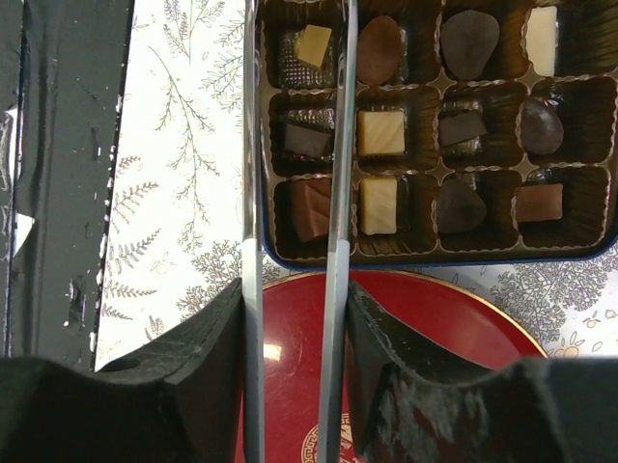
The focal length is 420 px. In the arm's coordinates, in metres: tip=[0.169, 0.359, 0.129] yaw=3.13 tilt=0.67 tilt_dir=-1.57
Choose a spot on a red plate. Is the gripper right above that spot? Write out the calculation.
Red plate: pixel (451, 315)
Going straight down, the gripper lands at: (299, 237)
Gap right in the picture ≈ 0.100 m
Gap up in the picture ≈ -0.060 m
Picture right, in the arm's axes = (cos(yaw), sin(yaw)) = (cos(3.13), sin(3.13)) = (-1.000, 0.012)
Picture up, in the arm's axes = (-sin(yaw), cos(yaw)) = (-0.012, -1.000)
Move = gap right × picture right + gap up × picture up = 0.100 × (-1.000, 0.012) + (-0.060) × (-0.012, -1.000) = (-0.099, 0.061) m
Goal = tip + move = (0.169, 0.359) + (-0.099, 0.061) = (0.070, 0.420) m
Length of the move = √((-0.099)² + 0.061²) = 0.116 m
Lined up (within 0.02 m)? 0.116 ≥ 0.02, so no
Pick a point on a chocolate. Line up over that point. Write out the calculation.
Chocolate: pixel (471, 28)
Going straight down, the gripper lands at: (299, 237)
Gap right in the picture ≈ 0.093 m
Gap up in the picture ≈ 0.111 m
Picture right, in the arm's axes = (cos(yaw), sin(yaw)) = (cos(3.13), sin(3.13)) = (-1.000, 0.012)
Picture up, in the arm's axes = (-sin(yaw), cos(yaw)) = (-0.012, -1.000)
Move = gap right × picture right + gap up × picture up = 0.093 × (-1.000, 0.012) + 0.111 × (-0.012, -1.000) = (-0.094, -0.110) m
Goal = tip + move = (0.169, 0.359) + (-0.094, -0.110) = (0.075, 0.249) m
Length of the move = √((-0.094)² + (-0.110)²) = 0.145 m
Already lined up (within 0.02 m)? 0.145 ≥ 0.02, so no
